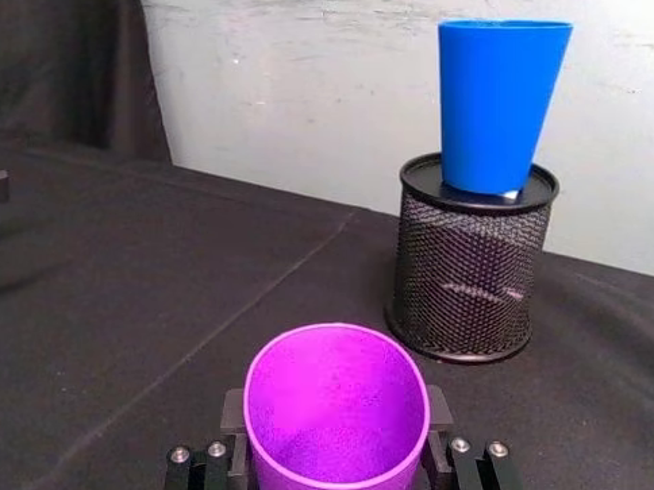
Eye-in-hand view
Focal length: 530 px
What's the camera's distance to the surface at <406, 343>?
12.6 inches.
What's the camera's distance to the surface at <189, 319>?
13.4 inches.
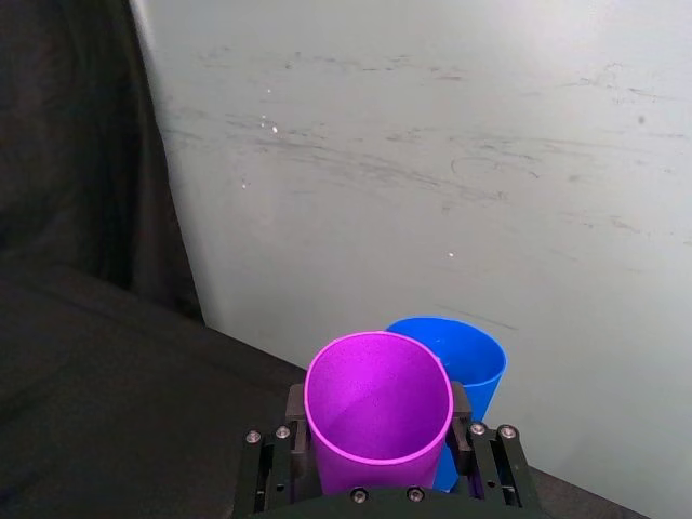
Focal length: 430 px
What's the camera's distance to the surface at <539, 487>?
13.4 inches.
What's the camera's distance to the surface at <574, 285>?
21.0 inches.
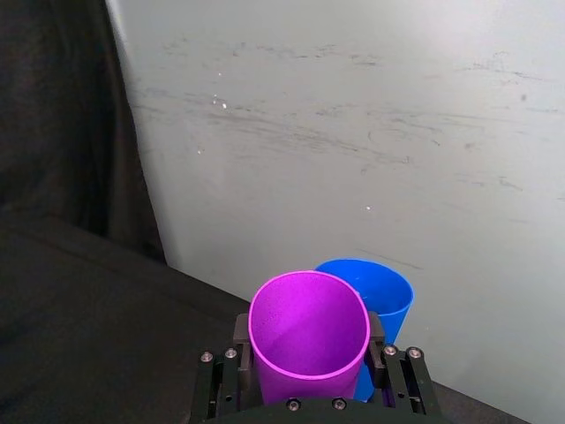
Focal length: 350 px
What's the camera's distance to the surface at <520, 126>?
17.5 inches.
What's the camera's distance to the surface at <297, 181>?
26.5 inches.
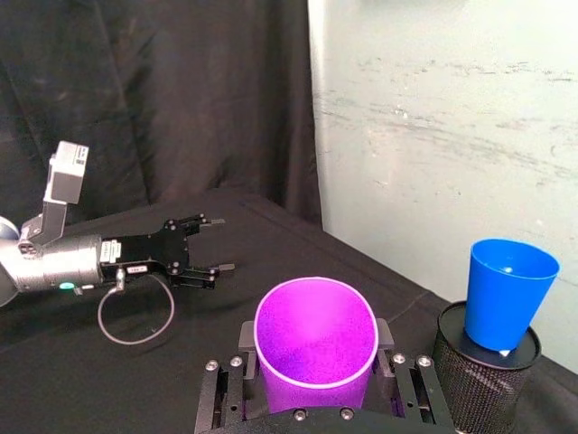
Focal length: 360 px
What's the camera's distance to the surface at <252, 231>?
28.0 inches.
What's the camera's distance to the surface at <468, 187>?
28.3 inches.
